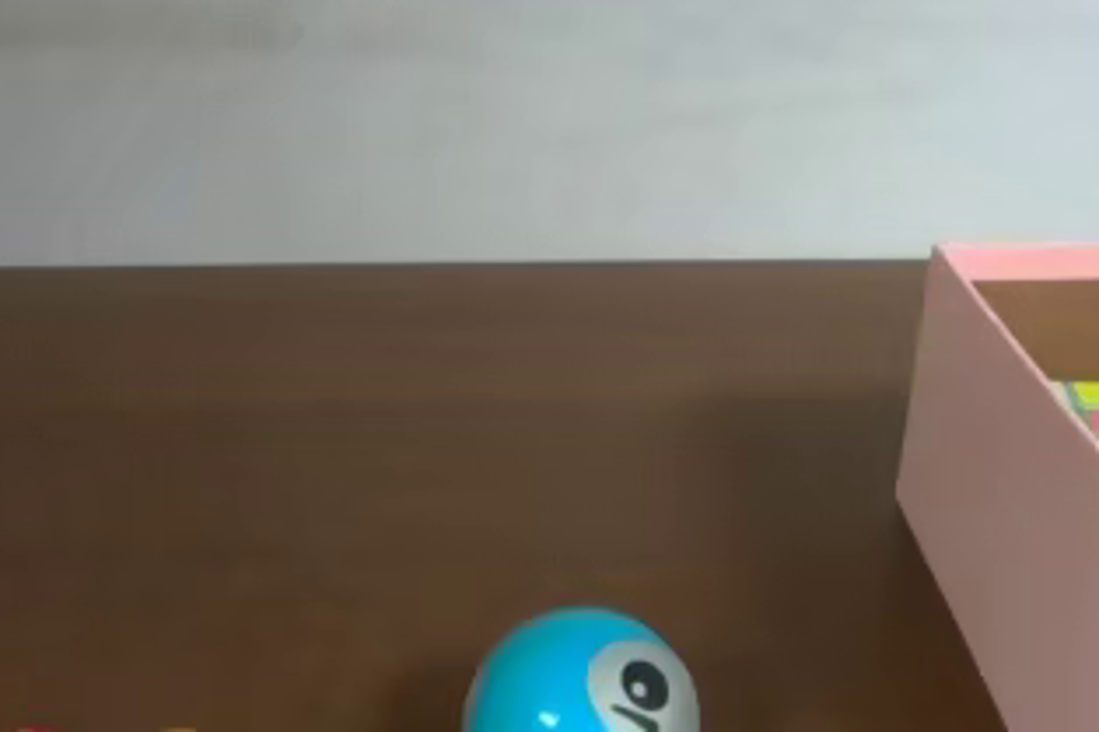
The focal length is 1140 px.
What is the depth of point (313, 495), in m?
0.427
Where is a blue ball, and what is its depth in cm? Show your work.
Pixel: (586, 702)
Endpoints: (463, 728), (698, 728)
Apparent span = 698 - 463 = 235 px
Physical span ≈ 5.6 cm
Depth = focal length * physical span / apparent span = 1140 * 5.6 / 235 = 27.2 cm
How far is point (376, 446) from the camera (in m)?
0.457
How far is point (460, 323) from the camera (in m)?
0.554
